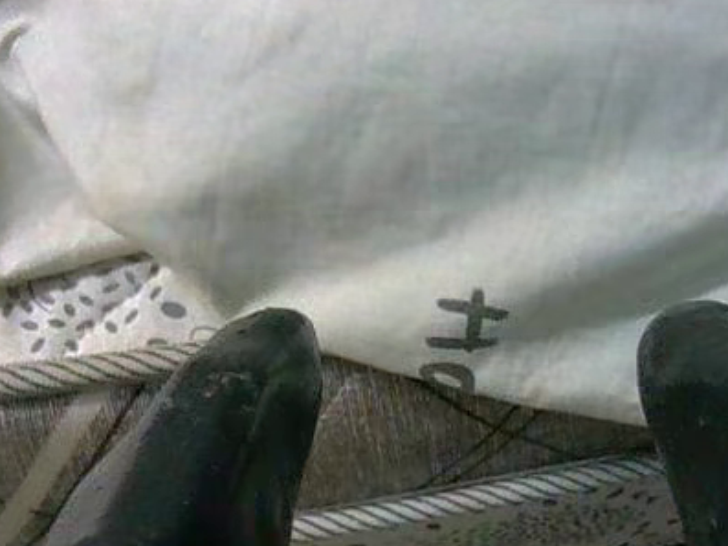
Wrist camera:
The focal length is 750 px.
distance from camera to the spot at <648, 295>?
Depth: 6.9 inches.
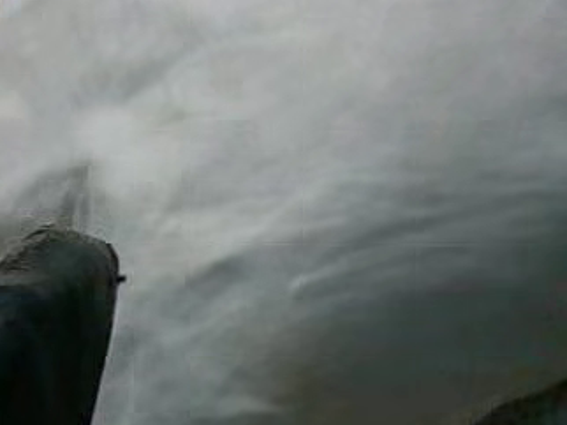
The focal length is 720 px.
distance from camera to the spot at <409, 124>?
Depth: 6.7 inches.
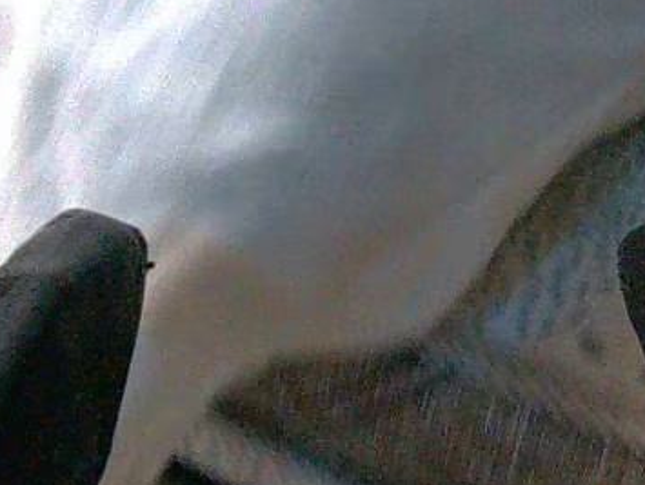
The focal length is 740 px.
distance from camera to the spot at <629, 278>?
Depth: 4.1 inches.
